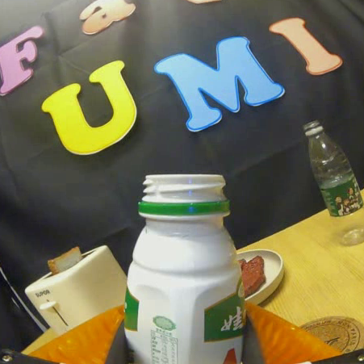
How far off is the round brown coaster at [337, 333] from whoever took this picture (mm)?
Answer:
around 167 mm
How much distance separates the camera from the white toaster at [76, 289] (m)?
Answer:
around 0.344 m
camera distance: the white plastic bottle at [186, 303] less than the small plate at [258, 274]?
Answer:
yes
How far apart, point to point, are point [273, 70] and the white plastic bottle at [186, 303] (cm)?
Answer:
around 82.6 cm
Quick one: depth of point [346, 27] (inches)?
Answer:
around 26.2 in
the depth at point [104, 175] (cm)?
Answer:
around 74.7 cm
